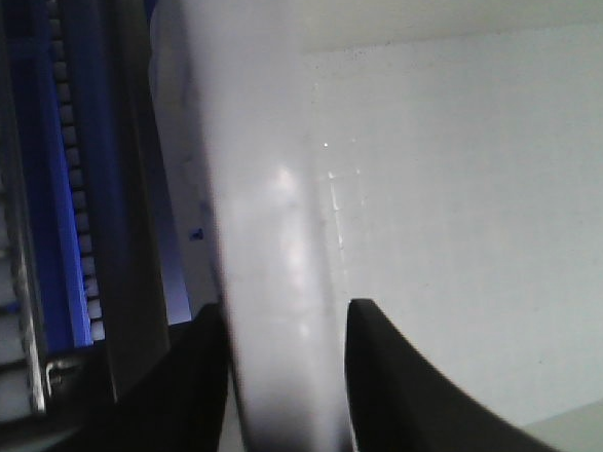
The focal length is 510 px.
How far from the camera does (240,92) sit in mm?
83

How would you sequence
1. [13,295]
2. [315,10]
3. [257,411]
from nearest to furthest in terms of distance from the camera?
[257,411] < [315,10] < [13,295]

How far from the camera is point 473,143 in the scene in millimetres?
320

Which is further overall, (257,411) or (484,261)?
(484,261)

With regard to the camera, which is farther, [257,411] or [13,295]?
[13,295]

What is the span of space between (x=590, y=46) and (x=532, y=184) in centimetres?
10.1

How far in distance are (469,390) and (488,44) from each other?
21.2cm

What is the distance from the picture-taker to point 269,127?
0.083 m

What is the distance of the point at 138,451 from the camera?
2.52 inches

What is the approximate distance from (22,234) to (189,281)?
0.134 m

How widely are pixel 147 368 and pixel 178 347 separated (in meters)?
0.211

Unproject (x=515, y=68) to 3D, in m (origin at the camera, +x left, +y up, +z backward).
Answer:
(-0.135, 0.100, -0.322)

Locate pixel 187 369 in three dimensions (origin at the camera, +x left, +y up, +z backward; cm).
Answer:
(2.0, -2.5, -8.9)

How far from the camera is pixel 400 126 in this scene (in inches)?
11.98

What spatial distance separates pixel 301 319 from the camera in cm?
8.6

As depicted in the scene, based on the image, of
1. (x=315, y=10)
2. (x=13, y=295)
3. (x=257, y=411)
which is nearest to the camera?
(x=257, y=411)

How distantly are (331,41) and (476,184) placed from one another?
128mm

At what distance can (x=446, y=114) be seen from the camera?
31.3 centimetres

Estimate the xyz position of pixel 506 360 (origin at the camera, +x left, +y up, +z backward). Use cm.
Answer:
(-12.9, -8.4, -32.6)

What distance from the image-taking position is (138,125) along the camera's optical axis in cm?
30.5

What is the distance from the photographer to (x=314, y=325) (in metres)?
0.087

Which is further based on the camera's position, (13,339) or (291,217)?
(13,339)

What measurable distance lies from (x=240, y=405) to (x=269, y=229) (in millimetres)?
29
